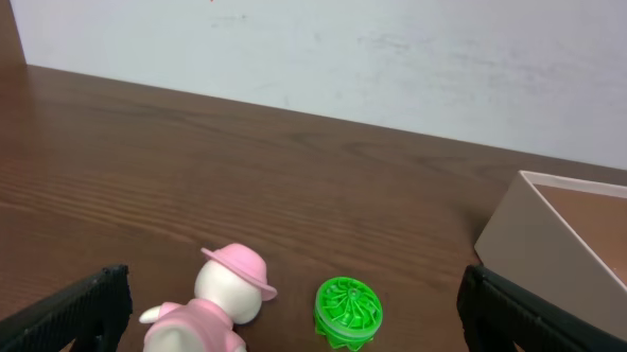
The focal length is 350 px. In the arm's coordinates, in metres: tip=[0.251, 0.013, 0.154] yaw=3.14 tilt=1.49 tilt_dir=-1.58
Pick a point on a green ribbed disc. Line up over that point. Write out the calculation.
Green ribbed disc: pixel (348, 312)
Where the gripper would land: below the image
Offset right in the image ≈ 0.065 m
Offset up in the image ≈ 0.096 m
Image right, in the arm's axes = (cos(yaw), sin(yaw)) = (cos(3.14), sin(3.14)) = (-1.000, 0.002)
Image up, in the arm's axes = (-sin(yaw), cos(yaw)) = (-0.002, -1.000)
Move = offset right × image right + offset up × image up = 0.065 × (-1.000, 0.002) + 0.096 × (-0.002, -1.000) = (-0.065, -0.096) m
New position = tip + move = (0.251, 0.013) + (-0.065, -0.096) = (0.186, -0.083) m
Distance to move = √((-0.065)² + (-0.096)²) = 0.116 m
Already lined up (within 0.02 m)? 0.116 ≥ 0.02, so no
